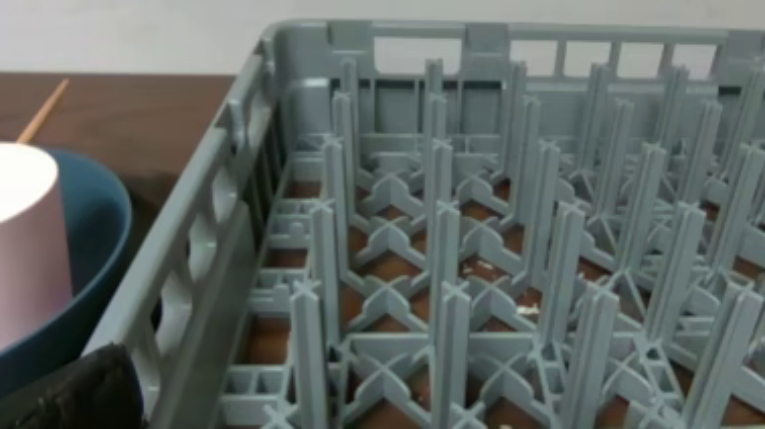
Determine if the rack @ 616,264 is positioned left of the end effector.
No.
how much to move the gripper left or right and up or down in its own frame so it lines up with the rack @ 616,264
3.6 in right, 5.1 in down.
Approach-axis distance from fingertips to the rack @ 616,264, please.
9.1 in.
